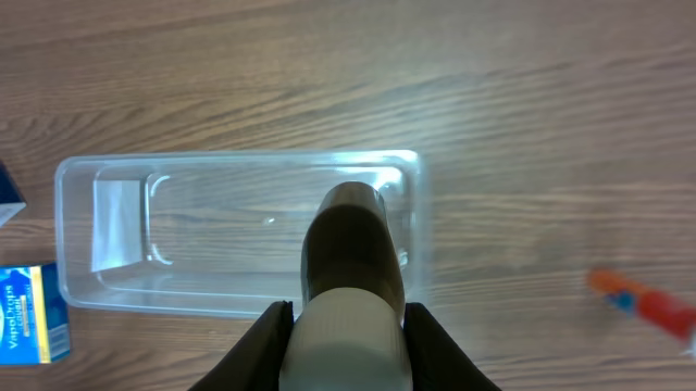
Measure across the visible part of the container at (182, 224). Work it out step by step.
Physical size ≈ 18.2 cm
Edges: (242, 152), (243, 317)
Size in pixels = √((243 − 242)² + (317 − 152)²) = 165 px
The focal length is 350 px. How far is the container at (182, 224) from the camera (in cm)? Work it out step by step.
Distance from the camera = focal length × physical size ÷ size in pixels = 350 × 18.2 ÷ 165 = 38.6 cm
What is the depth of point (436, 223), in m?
0.354
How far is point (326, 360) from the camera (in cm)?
7.1
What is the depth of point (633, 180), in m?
0.325
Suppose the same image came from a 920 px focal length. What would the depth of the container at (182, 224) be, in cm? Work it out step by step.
Distance from the camera = focal length × physical size ÷ size in pixels = 920 × 18.2 ÷ 165 = 101.5 cm
